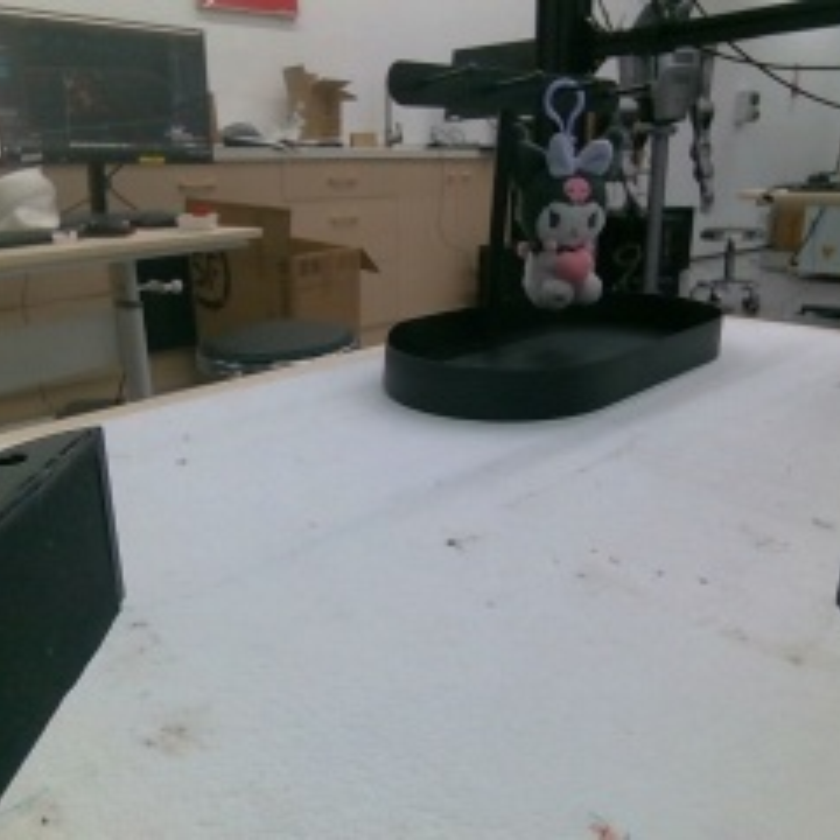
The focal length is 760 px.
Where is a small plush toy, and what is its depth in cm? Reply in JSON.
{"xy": [554, 173], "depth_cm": 51.8}
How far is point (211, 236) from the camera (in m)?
1.71
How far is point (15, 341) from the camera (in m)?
1.89
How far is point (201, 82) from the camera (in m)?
1.98
